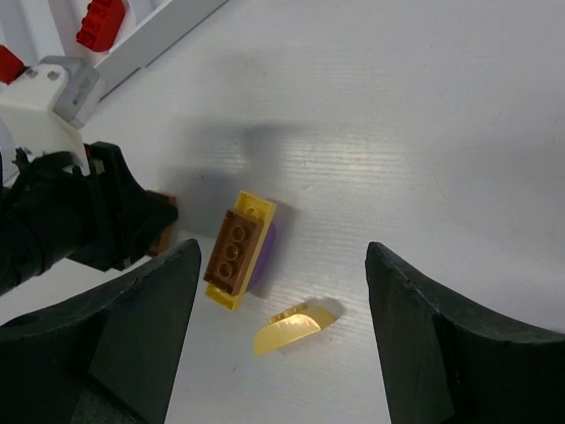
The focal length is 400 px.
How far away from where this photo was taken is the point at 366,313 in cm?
30.9

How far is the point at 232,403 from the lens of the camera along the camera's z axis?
363 millimetres

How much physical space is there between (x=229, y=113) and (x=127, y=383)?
0.304 metres

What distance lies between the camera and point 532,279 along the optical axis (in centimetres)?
26.0

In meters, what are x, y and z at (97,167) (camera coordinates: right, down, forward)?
(-0.128, -0.031, 0.279)

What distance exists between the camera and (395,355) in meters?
0.103

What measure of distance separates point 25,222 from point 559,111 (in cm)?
34.7

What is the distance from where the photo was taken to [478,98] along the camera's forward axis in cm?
27.5

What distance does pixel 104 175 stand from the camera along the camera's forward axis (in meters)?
0.288

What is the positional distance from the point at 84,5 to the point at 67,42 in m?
0.054

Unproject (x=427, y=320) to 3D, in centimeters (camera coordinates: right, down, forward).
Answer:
(2.8, 2.1, 7.8)

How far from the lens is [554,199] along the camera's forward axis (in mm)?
254

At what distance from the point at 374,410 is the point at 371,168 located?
18.5cm

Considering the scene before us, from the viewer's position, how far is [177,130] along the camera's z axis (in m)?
0.393

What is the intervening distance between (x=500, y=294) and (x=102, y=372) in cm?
26.4

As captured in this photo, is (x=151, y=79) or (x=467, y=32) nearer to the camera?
(x=467, y=32)

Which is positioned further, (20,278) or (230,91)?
(230,91)

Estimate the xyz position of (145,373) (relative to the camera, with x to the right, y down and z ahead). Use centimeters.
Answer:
(-3.4, 4.0, 10.2)

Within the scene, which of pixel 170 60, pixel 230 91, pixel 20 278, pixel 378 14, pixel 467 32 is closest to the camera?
pixel 20 278

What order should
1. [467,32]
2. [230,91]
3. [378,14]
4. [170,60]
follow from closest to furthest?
[467,32] → [378,14] → [230,91] → [170,60]

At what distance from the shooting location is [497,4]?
0.269 metres

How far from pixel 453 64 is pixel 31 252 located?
30.8cm

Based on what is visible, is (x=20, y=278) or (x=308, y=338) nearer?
(x=20, y=278)
